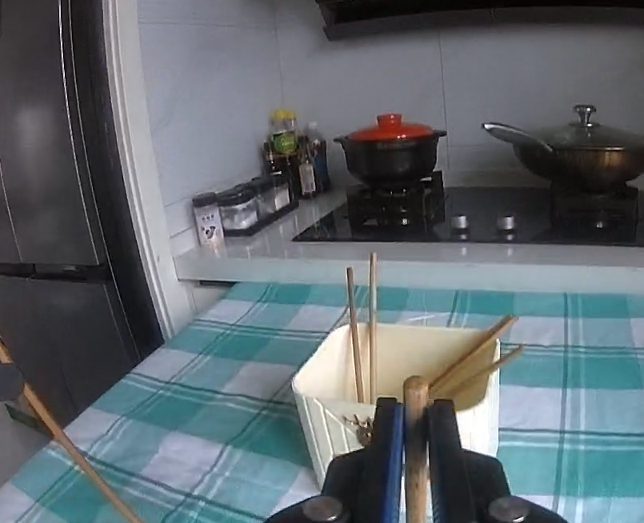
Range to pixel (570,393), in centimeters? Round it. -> 50 cm
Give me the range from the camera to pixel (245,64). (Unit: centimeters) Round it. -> 124 cm
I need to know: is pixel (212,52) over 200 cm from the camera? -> no
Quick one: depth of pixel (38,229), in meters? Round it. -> 1.17 m
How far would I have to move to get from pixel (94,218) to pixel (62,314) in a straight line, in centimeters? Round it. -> 39 cm
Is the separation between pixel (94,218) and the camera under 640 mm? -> no
